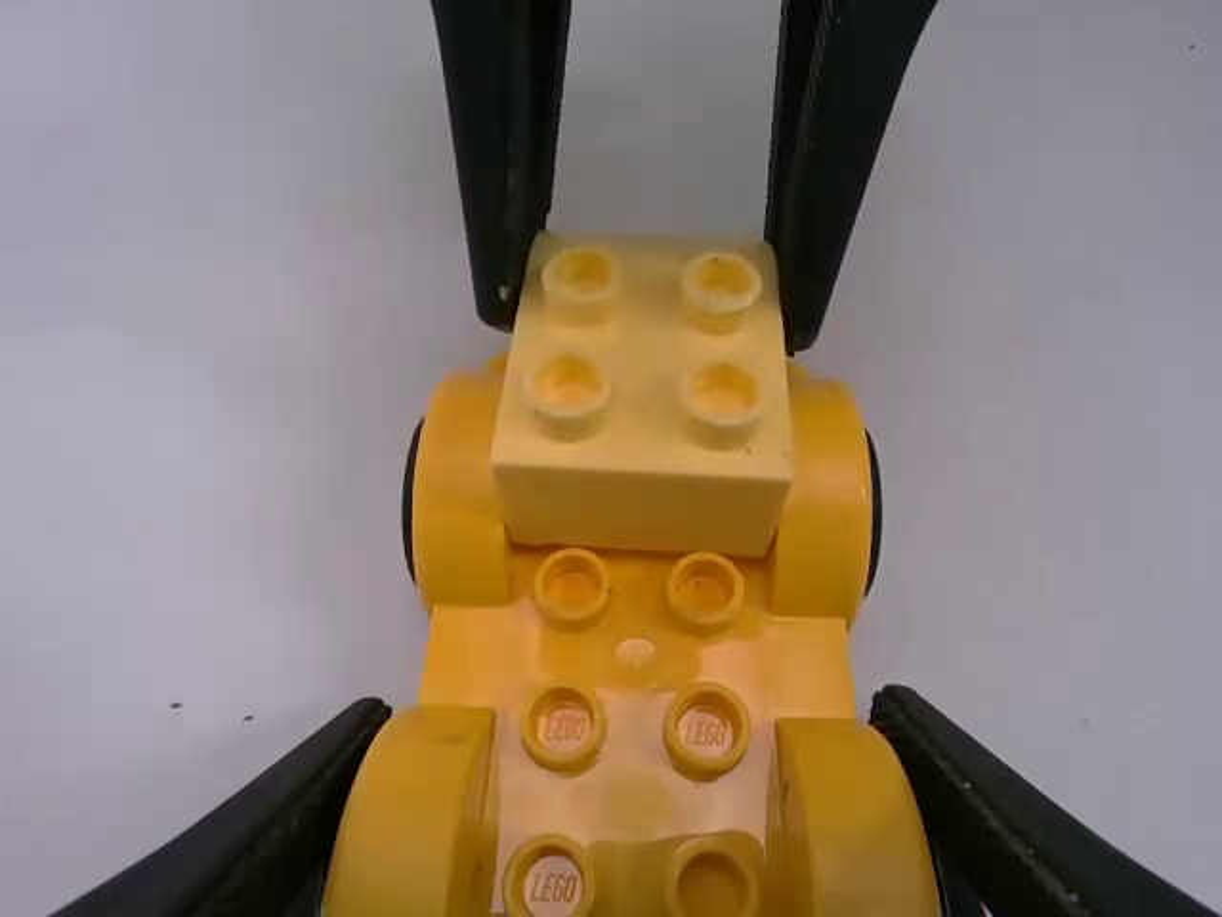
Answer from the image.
Question: What's the hollow yellow plastic block near (642, 438)'s width?
1) 68 millimeters
2) 14 millimeters
3) 149 millimeters
4) 31 millimeters
Answer: 4

